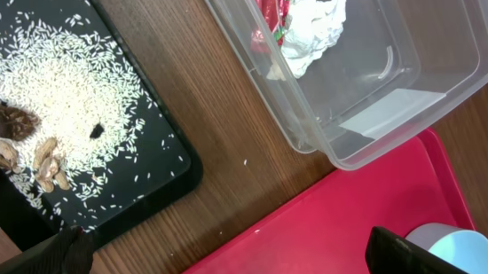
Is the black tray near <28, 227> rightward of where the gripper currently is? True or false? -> false
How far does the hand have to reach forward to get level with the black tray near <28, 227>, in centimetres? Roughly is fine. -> 15 cm
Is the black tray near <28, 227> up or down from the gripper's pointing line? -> down
